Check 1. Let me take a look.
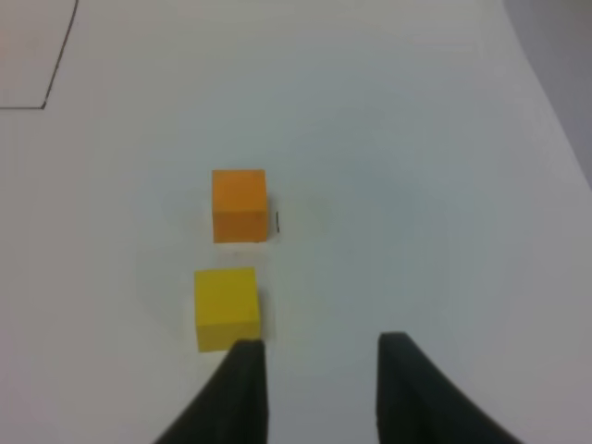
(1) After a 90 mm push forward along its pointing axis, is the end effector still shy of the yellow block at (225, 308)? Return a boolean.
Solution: True
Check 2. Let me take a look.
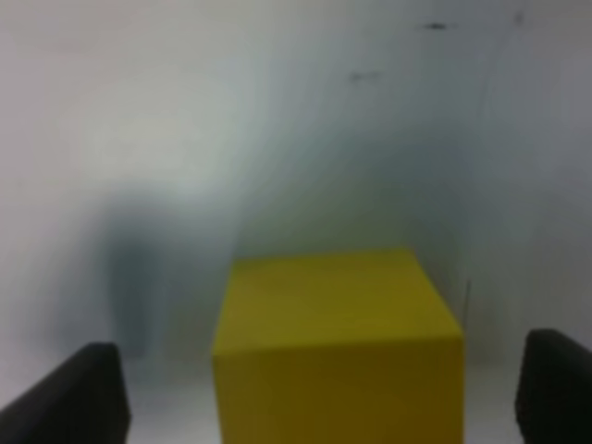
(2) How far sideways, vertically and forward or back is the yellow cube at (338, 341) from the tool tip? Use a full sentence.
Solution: To bring the fingertips to the yellow cube at (338, 341), the gripper must move 2 mm to the right, 26 mm up and 28 mm back.
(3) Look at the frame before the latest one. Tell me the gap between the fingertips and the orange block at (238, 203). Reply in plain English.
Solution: Distance from the fingertips to the orange block at (238, 203): 282 mm.
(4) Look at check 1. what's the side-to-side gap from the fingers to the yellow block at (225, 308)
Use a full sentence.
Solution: Taken left-right from the claw, the yellow block at (225, 308) is located 46 mm to the left.
